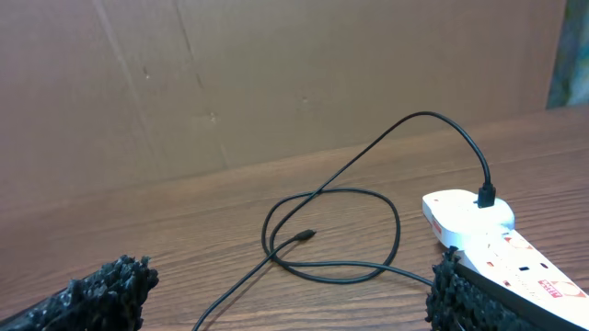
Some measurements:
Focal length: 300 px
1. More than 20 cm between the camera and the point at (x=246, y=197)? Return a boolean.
True
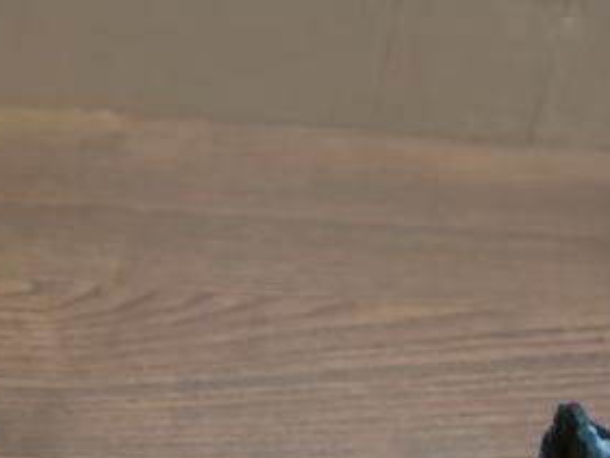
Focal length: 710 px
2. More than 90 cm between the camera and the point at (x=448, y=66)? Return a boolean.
False
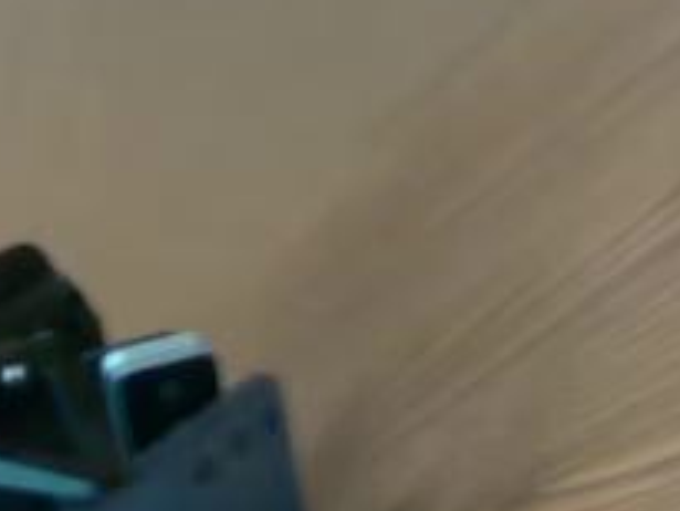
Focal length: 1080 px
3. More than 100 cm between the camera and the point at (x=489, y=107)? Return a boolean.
False
